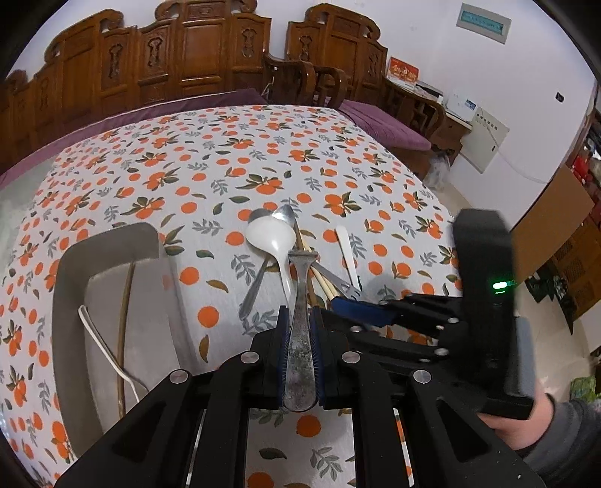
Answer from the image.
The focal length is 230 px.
Prompt: I want to know how far the grey tray at (109, 285) is from the camera. Tell me briefly.
Response: 182 millimetres.

Prompt: Need the closer of the bench at (383, 125) and point (297, 139) to the camera. Tell me briefly.
Response: Going with point (297, 139).

Prompt: Please tell me the depth of point (284, 185) as seen from the camera. Tell me briefly.
Response: It's roughly 329 millimetres from the lens.

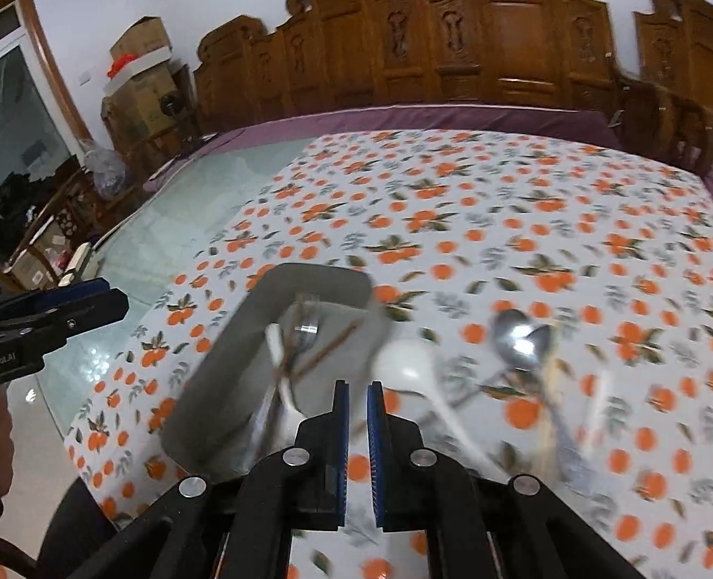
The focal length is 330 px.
Prompt: I want to know how far the white spoon at (406, 368) is from the camera. Tell me briefly.
Response: 260 millimetres.

Prompt: Need the closer of point (444, 337) and point (384, 221) to the camera. Tell me briefly.
Response: Going with point (444, 337).

Prompt: Please tell me the depth of the tray at (250, 373) as seen from the camera. Tell me briefly.
Response: It's roughly 302 millimetres from the lens.

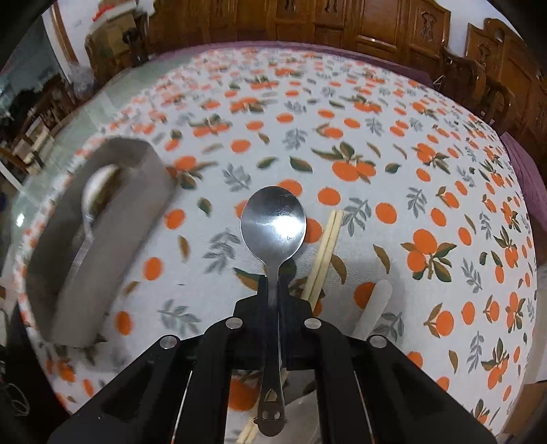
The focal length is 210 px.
Prompt: I want to know how far the steel spoon at (274, 222) is from the camera. Tell me briefly.
Response: 137 millimetres.

Prompt: Need the closer of the white handle at (374, 307) and point (139, 211) to the camera. Tell me briefly.
Response: Going with the white handle at (374, 307).

Prompt: Please tell me the depth of point (305, 391) as seen from the camera. Tell me briefly.
Response: It's roughly 108 millimetres from the lens.

